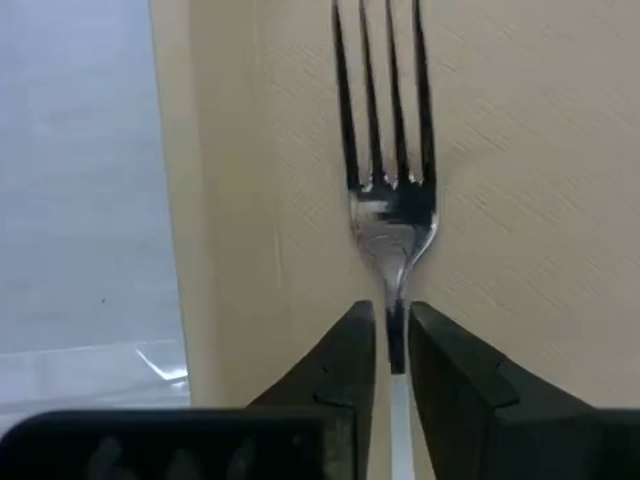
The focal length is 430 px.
The Euclidean distance from the gripper fingertips to the fork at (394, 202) is 4.8 centimetres.
